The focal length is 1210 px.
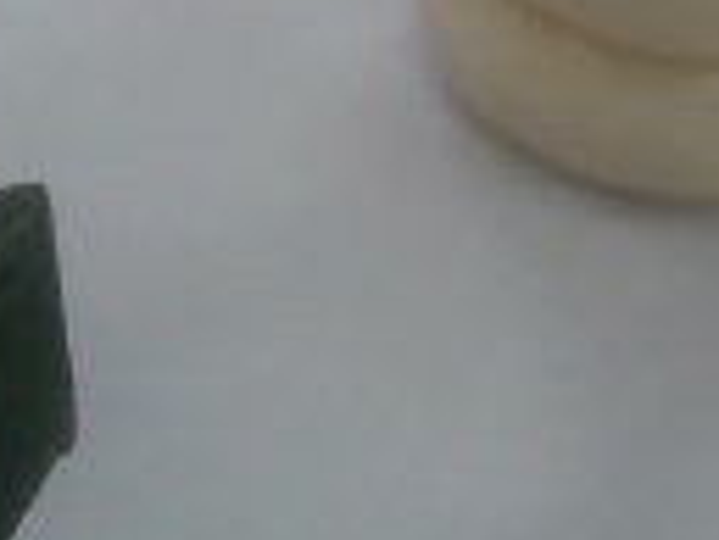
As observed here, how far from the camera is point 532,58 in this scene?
0.193 metres

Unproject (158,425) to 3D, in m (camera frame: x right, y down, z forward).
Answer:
(-0.029, 0.023, 0.188)

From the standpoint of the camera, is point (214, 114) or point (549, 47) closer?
point (549, 47)

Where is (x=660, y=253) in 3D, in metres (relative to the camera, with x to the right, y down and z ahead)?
(0.052, -0.003, 0.204)

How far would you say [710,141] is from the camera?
0.620 ft

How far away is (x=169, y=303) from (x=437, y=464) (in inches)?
2.07

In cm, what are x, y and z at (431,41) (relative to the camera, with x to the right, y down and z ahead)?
(1.4, -4.2, 21.9)

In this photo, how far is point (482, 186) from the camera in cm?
21.5

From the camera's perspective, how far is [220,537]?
0.580ft

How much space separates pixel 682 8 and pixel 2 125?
12.7 cm

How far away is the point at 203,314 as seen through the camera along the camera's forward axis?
0.659ft

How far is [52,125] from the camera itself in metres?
0.229

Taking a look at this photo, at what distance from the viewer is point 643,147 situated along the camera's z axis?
0.192 metres

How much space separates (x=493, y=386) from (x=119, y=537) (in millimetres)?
59

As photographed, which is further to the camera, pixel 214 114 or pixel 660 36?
pixel 214 114

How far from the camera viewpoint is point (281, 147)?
223 millimetres

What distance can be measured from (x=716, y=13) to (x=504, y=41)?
39 millimetres

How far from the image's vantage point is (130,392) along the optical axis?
19.2 centimetres

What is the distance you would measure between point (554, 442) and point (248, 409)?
0.153ft
